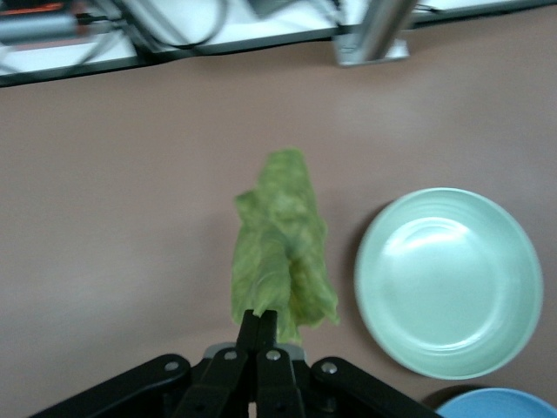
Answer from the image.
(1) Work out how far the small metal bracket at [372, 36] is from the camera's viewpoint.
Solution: 35.9cm
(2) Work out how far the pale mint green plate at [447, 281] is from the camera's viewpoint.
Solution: 37.0cm
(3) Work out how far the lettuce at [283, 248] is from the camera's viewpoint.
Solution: 16.6cm
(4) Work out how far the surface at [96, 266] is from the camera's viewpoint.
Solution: 35.9cm
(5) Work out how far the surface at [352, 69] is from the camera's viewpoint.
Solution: 40.8cm
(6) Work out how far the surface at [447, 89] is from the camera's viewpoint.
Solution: 41.1cm
